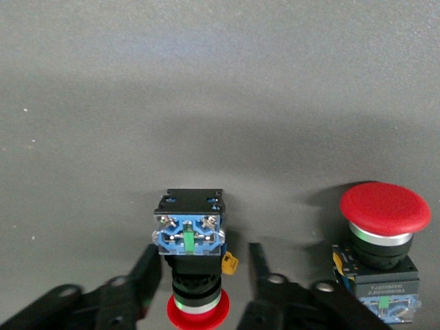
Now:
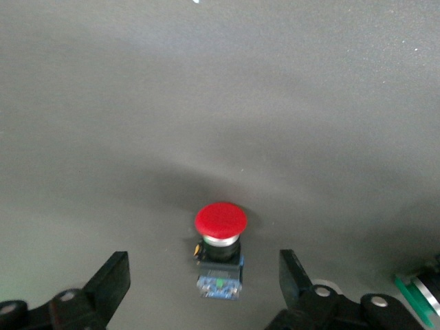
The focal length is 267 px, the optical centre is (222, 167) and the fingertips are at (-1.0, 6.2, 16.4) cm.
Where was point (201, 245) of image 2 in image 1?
[340, 252]
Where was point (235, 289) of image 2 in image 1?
[409, 308]
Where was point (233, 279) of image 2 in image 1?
[409, 294]
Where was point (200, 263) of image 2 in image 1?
[356, 277]
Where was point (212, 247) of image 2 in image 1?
[378, 250]
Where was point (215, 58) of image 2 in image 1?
out of view
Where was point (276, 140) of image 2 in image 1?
out of view
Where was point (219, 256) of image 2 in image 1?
[388, 262]
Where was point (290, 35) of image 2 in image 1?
out of view
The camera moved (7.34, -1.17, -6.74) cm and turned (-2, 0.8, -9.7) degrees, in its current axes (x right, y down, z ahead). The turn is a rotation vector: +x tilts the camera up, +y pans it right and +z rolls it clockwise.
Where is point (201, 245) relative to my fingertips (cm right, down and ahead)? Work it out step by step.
Match in image 1: (340, 252)
Lens distortion: small
Corrected for the turn = (340, 252) rotated by (2, -0.8, 9.7) degrees = (319, 259)
Shift in x = 319 - 201 = 118 px
Pixels from centre = 319 - 222 = 97 px
Depth = (focal length * move right - pixels from centre * move ahead) / shift = (267 * 7.34 - 97 * (-6.74)) / 118 = (1959.78 - (-653.78)) / 118 = 2613.56 / 118 = 22.1 cm
Right of the camera = (x - centre x) * depth / focal length = (201 - 222) * 22.1 / 267 = -1.7 cm
Down from the camera = (y - centre y) * depth / focal length = (245 - 167) * 22.1 / 267 = 6.5 cm
From the fingertips = (right, down, depth) - fingertips = (-1.7, 6.5, 22.1) - (-1.0, 6.2, 16.4) = (-0.7, 0.3, 5.7) cm
Would closing now pinch that exact spot? no
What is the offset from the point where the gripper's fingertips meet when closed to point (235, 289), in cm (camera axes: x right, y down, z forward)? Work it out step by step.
Match in image 1: (409, 308)
Lens distortion: small
Corrected for the turn = (409, 308) rotated by (2, -0.8, 9.7) degrees = (375, 323)
Shift in x = 375 - 235 = 140 px
Pixels from centre = 375 - 222 = 153 px
Depth = (focal length * move right - pixels from centre * move ahead) / shift = (267 * 7.34 - 153 * (-6.74)) / 140 = (1959.78 - (-1031.22)) / 140 = 2991 / 140 = 21.4 cm
Right of the camera = (x - centre x) * depth / focal length = (235 - 222) * 21.4 / 267 = 1.0 cm
Down from the camera = (y - centre y) * depth / focal length = (289 - 167) * 21.4 / 267 = 9.8 cm
From the fingertips = (right, down, depth) - fingertips = (1.0, 9.8, 21.4) - (-1.0, 6.2, 16.4) = (2.0, 3.6, 5.0) cm
Would closing now pinch that exact spot? no
